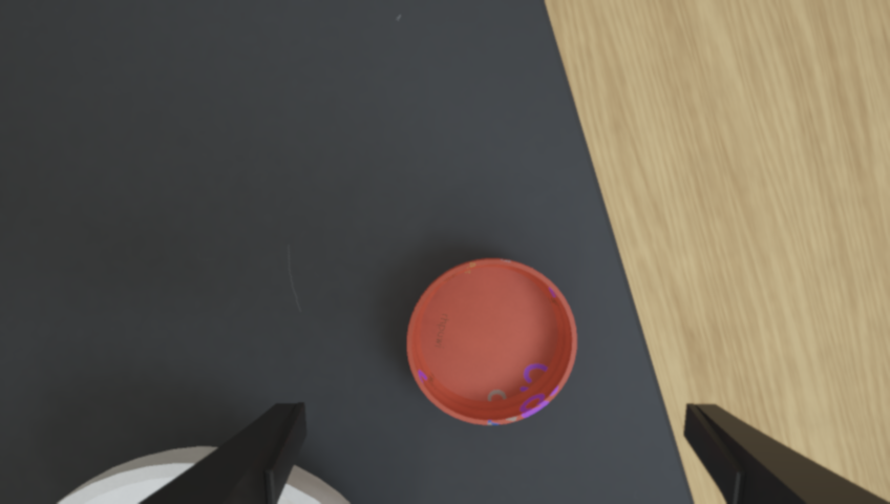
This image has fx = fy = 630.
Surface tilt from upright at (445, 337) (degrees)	90
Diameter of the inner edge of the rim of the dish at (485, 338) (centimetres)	5
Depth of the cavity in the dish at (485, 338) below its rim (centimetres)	1
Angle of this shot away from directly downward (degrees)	8
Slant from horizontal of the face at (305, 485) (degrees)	86
